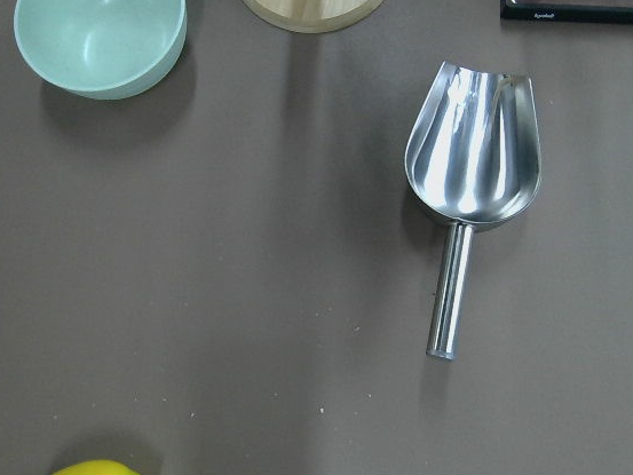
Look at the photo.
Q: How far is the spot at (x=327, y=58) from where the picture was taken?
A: approximately 44.8 cm
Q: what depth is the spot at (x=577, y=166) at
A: approximately 41.5 cm
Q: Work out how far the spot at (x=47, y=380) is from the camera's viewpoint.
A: approximately 40.7 cm
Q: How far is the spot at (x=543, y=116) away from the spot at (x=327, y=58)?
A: approximately 18.2 cm
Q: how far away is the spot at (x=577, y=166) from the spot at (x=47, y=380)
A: approximately 44.4 cm
